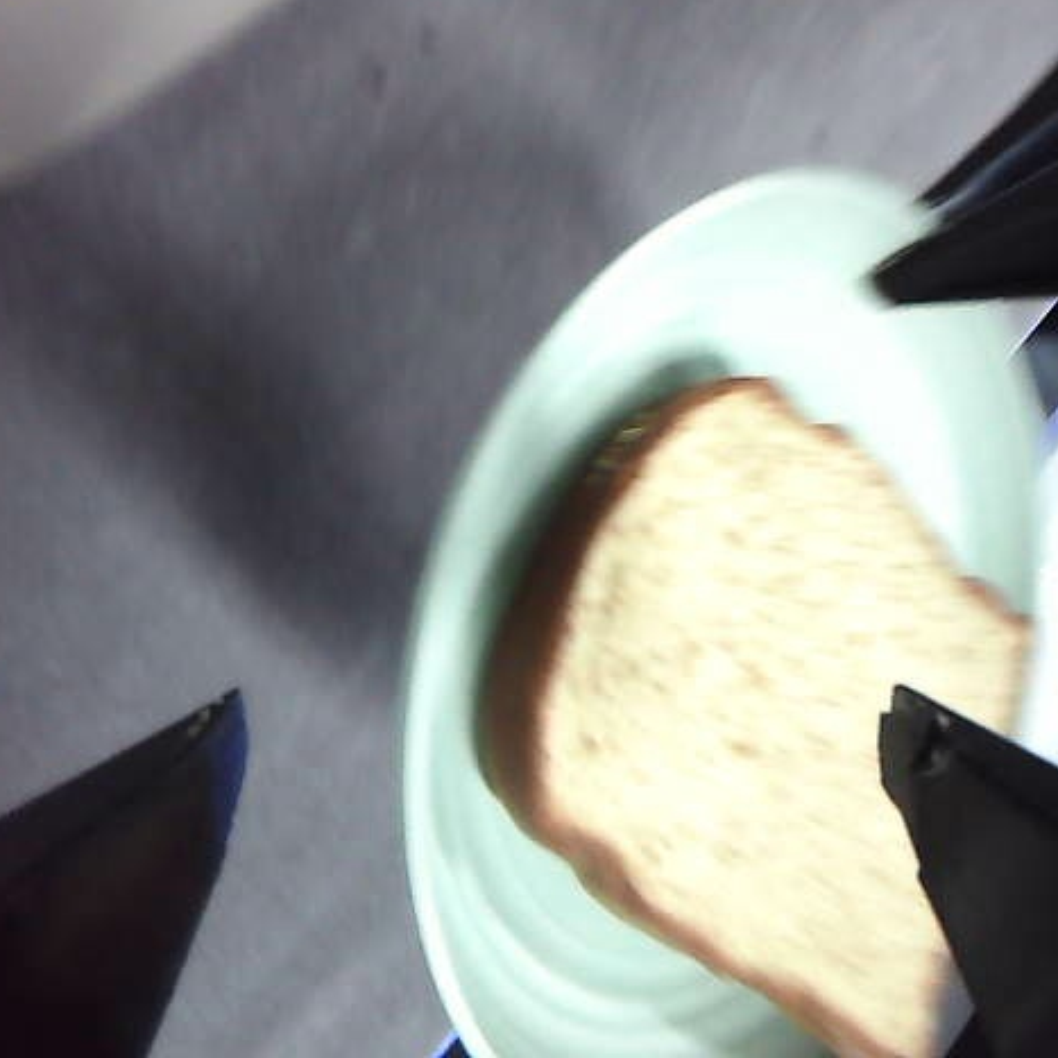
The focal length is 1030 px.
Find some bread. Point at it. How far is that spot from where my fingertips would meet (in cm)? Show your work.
Where the fingertips would meet: at (566, 723), depth ≈ 13.3 cm
Bread: at (723, 606), depth ≈ 21.9 cm
Forward = object depth - fingertip depth = 21.9 - 13.3 = 8.6 cm
Right of the fingertips ≈ 3.4 cm
Down from the fingertips ≈ -0.8 cm
Distance = √(forward² + right² + down²) = √(8.6² + 3.4² + (-0.8)²) = 9.3 cm
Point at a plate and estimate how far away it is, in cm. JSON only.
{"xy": [744, 286], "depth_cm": 22.2}
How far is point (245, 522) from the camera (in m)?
0.342
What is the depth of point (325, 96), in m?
0.355
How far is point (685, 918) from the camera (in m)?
0.212
